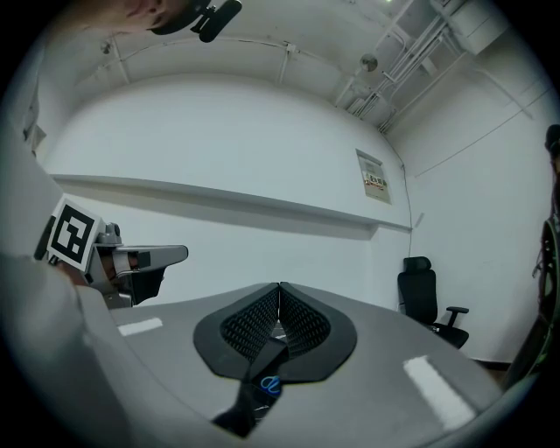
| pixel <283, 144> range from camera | 87.8cm |
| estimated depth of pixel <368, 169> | 113.5cm |
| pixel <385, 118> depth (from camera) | 130.1cm |
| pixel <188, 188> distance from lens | 67.5cm |
